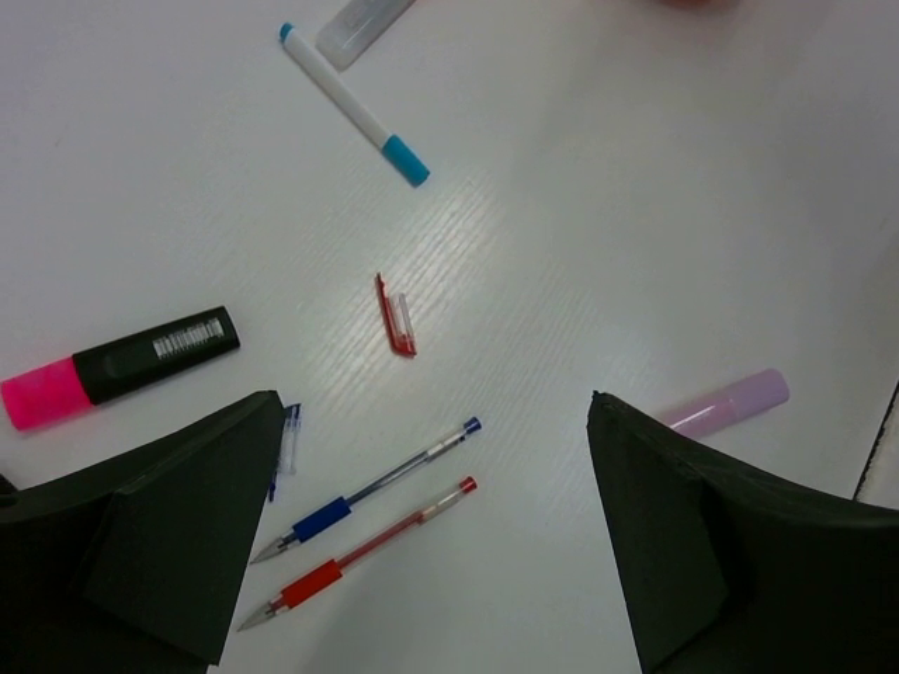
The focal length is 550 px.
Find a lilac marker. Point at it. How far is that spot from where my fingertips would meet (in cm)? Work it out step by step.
Where the fingertips would meet: at (429, 406), depth ≈ 14.9 cm
Lilac marker: at (750, 396), depth ≈ 36.4 cm
Ahead = object depth - fingertip depth = 36.4 - 14.9 = 21.5 cm
Right of the fingertips ≈ 20.3 cm
Down from the fingertips ≈ 2.1 cm
Total distance = sqrt(ahead^2 + right^2 + down^2) = sqrt(21.5^2 + 20.3^2 + 2.1^2) = 29.6 cm
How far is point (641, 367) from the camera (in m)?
0.35
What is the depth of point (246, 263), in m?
0.30
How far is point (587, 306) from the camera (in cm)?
34.7
